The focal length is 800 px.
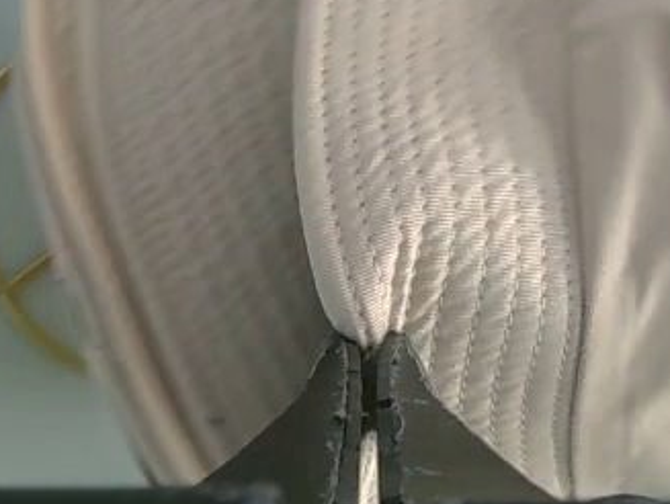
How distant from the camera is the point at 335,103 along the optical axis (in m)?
0.15

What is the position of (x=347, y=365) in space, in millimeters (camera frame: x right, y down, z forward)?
(2, 17, 123)

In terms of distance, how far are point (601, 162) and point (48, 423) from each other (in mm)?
225

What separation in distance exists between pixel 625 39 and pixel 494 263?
2.62 inches

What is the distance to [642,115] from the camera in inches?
6.99

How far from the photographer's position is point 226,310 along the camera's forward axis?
0.15 meters

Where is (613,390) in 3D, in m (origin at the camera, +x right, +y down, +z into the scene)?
(0.059, 0.029, 0.166)

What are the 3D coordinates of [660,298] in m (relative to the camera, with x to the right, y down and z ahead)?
(0.072, 0.010, 0.172)

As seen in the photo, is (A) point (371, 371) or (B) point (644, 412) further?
(B) point (644, 412)

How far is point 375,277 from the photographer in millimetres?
141

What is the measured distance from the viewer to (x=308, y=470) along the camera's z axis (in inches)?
3.31

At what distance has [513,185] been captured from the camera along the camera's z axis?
0.17 m

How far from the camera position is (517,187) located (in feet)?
0.54

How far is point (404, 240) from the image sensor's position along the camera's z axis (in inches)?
5.84

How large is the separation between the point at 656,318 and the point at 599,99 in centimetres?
5.1

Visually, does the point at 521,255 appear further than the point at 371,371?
Yes

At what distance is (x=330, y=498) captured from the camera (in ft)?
0.25

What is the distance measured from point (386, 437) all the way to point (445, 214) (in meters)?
0.07

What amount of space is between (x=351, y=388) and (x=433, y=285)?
43 mm
